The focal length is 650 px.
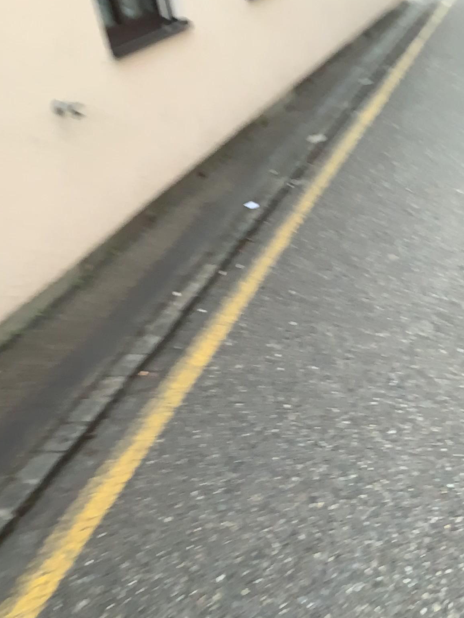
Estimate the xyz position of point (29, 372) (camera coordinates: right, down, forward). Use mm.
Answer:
(-865, 270, 2747)

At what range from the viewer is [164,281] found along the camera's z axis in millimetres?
3431

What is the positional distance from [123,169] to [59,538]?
254cm

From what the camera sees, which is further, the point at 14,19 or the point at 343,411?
the point at 14,19

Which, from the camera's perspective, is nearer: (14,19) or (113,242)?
(14,19)

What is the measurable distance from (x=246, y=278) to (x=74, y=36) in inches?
63.3

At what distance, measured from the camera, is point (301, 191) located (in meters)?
4.38

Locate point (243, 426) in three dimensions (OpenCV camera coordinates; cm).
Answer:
(4, 40, 220)

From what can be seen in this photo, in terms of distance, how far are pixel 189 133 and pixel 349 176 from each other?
1230 mm

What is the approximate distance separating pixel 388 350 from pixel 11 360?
1.62 meters

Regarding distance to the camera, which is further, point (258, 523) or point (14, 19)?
point (14, 19)

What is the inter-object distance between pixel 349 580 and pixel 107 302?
2090 millimetres

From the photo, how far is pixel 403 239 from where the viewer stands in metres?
3.29

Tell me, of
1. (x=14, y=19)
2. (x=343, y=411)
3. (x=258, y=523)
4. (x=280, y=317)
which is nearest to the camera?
(x=258, y=523)

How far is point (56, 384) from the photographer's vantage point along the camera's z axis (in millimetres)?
2641

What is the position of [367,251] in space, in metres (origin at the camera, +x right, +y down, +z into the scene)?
(0.68, -0.29, 3.27)

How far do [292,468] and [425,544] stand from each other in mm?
481

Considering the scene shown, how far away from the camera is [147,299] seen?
326cm

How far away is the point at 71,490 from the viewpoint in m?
2.09

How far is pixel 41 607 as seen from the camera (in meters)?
1.69

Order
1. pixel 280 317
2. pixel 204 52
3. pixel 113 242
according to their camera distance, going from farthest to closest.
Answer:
pixel 204 52, pixel 113 242, pixel 280 317

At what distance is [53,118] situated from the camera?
3.30 metres

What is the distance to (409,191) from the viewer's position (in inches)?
154
